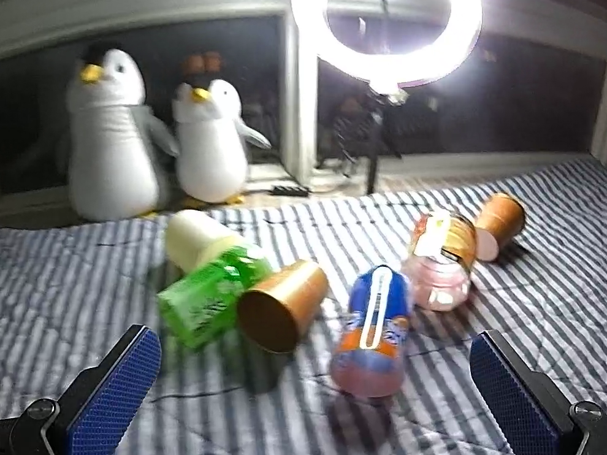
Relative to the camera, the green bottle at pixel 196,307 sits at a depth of 34 cm.
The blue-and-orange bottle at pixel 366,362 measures 5 cm across.
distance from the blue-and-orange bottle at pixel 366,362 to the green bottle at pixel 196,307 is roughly 17 cm
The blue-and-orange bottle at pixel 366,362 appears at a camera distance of 29 cm.
